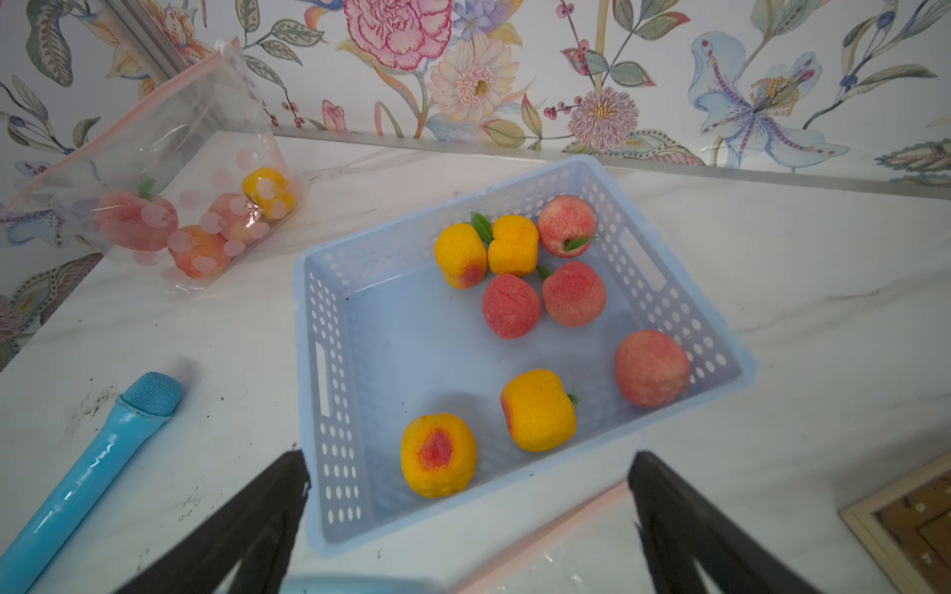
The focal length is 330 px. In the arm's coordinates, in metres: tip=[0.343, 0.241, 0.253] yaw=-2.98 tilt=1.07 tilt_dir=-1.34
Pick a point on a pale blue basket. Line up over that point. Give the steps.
Pale blue basket: pixel (315, 390)
Going straight down, the gripper lands at: (499, 511)
Offset right in the picture: about -0.150 m
Offset up in the picture: about 0.076 m
Picture right, in the arm's axes = (cos(yaw), sin(yaw)) = (cos(-2.98), sin(-2.98)) = (-0.987, -0.161)
Picture up, in the arm's axes = (-sin(yaw), cos(yaw)) = (0.161, -0.987)
Move = offset right * picture right + offset up * picture up = -0.150 * (-0.987, -0.161) + 0.076 * (0.161, -0.987) = (0.160, -0.051) m
New position = tip + move = (0.343, 0.241) + (0.160, -0.051) = (0.503, 0.190) m
Length of the move = sqrt(0.160^2 + (-0.051)^2) = 0.168 m
Lined up before the move (within 0.02 m)? 0.168 >= 0.02, so no
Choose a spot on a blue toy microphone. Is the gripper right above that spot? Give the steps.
Blue toy microphone: pixel (86, 472)
Going straight down, the gripper lands at: (499, 511)
Offset right in the picture: about -0.389 m
Offset up in the picture: about 0.024 m
Picture right, in the arm's axes = (cos(yaw), sin(yaw)) = (cos(-2.98), sin(-2.98)) = (-0.987, -0.161)
Picture up, in the arm's axes = (-sin(yaw), cos(yaw)) = (0.161, -0.987)
Move = offset right * picture right + offset up * picture up = -0.389 * (-0.987, -0.161) + 0.024 * (0.161, -0.987) = (0.388, 0.039) m
New position = tip + move = (0.343, 0.241) + (0.388, 0.039) = (0.731, 0.280) m
Length of the move = sqrt(0.388^2 + 0.039^2) = 0.390 m
Lined up (within 0.02 m)? 0.390 >= 0.02, so no
